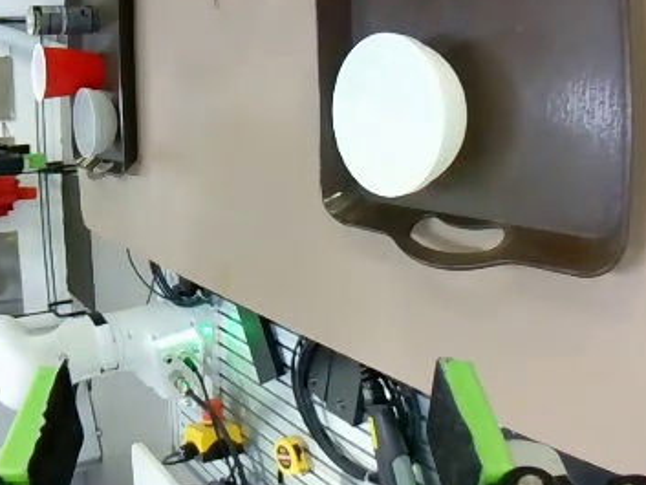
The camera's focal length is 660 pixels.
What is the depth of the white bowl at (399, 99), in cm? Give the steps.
Actual size ≈ 10.9 cm
Edge pixels: (398, 35), (398, 196)
Apparent size = 196 − 35 = 161 px
Depth = focal length × actual size / apparent size = 660 × 10.9 / 161 = 44.7 cm
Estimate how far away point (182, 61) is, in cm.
84.2
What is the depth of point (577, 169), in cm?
37.8
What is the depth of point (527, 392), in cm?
42.4
